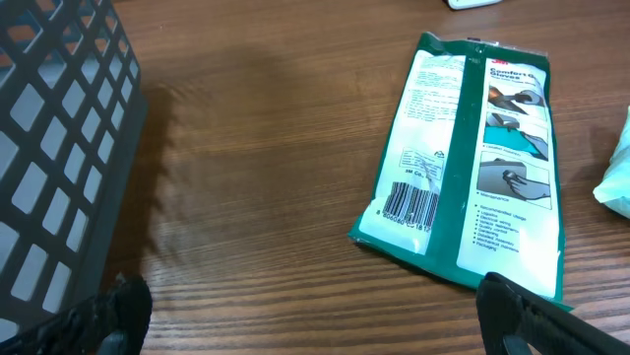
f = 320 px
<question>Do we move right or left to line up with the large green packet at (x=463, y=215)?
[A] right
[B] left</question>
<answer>A</answer>
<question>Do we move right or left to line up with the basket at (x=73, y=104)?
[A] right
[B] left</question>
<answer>B</answer>
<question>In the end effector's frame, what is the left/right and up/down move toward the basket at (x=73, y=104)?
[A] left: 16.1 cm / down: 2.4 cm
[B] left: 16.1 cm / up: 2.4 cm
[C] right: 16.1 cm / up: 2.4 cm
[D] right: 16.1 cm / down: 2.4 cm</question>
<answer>B</answer>
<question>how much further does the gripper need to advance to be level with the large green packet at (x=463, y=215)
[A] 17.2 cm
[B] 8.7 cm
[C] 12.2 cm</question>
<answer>C</answer>
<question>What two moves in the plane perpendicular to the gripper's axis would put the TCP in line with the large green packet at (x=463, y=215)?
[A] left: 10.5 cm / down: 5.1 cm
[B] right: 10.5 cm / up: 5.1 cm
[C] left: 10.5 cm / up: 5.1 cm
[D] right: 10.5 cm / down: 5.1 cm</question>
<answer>D</answer>
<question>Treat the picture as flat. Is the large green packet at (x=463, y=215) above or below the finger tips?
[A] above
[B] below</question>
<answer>A</answer>
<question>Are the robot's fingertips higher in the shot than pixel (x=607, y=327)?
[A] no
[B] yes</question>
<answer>B</answer>
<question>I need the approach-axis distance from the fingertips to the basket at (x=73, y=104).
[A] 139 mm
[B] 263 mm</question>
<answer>A</answer>
